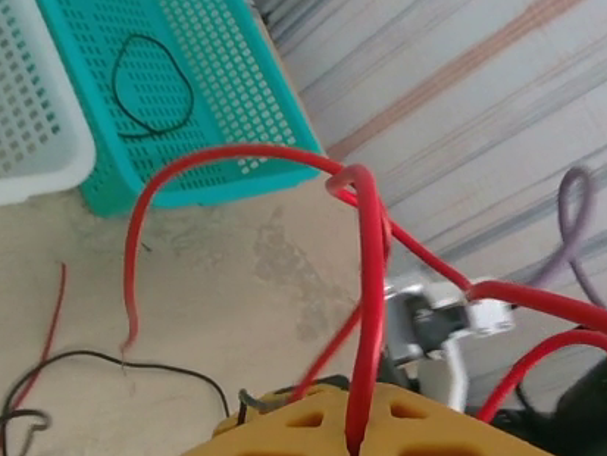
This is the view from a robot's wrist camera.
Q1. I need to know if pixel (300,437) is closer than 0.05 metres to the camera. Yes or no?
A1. no

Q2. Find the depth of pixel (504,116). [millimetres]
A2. roughly 761 millimetres

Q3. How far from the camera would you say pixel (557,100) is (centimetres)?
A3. roughly 71.7 centimetres

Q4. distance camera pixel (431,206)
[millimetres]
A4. roughly 841 millimetres

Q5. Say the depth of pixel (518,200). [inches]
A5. roughly 30.1 inches

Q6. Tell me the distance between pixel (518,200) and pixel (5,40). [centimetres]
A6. roughly 62.1 centimetres

